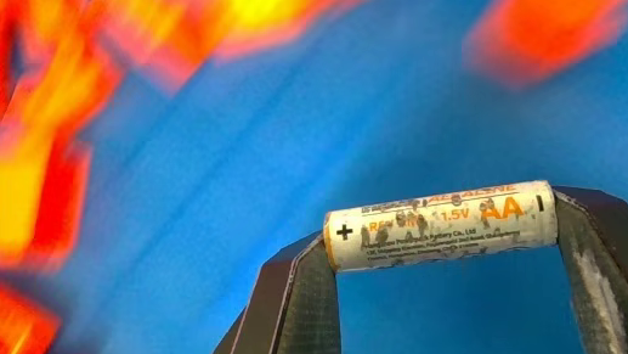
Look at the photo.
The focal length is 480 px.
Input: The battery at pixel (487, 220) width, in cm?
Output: 1.3 centimeters
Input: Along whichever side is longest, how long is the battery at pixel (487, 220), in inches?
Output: 1.8 inches
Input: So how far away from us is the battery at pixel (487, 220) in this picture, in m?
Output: 0.095 meters
